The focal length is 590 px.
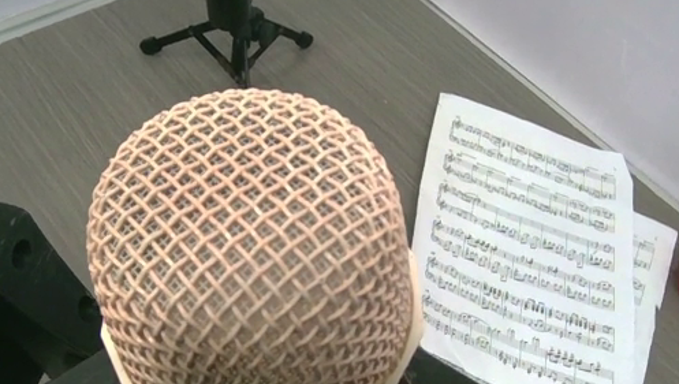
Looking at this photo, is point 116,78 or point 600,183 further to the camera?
point 600,183

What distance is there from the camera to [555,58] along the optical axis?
0.685 m

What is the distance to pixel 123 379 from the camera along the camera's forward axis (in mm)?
85

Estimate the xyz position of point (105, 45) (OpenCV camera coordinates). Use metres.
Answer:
(-0.239, -0.149, 0.596)

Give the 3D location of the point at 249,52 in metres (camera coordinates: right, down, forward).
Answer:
(-0.091, -0.137, 0.594)

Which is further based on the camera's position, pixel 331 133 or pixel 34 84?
pixel 34 84

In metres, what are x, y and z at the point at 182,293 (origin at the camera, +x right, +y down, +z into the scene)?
(-0.020, 0.013, 0.073)

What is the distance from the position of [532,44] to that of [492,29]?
0.052m

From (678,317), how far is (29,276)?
56.0cm

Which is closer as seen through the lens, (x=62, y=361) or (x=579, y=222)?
(x=62, y=361)

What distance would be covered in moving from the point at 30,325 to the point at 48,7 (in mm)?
601

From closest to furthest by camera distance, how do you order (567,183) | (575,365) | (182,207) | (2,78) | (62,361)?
(182,207) → (62,361) → (575,365) → (2,78) → (567,183)

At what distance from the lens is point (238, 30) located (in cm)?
49.7

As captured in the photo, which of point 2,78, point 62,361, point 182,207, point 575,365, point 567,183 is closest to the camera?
point 182,207

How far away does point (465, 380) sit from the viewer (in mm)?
94

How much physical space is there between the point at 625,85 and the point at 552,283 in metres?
0.239

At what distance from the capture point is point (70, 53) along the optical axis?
0.580 metres

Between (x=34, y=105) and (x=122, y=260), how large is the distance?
0.530 meters

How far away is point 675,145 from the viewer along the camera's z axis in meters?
0.631

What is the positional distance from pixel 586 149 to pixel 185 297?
2.086 feet

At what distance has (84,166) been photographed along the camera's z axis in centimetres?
50.6

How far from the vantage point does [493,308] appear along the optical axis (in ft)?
1.664

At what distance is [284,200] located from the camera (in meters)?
0.077
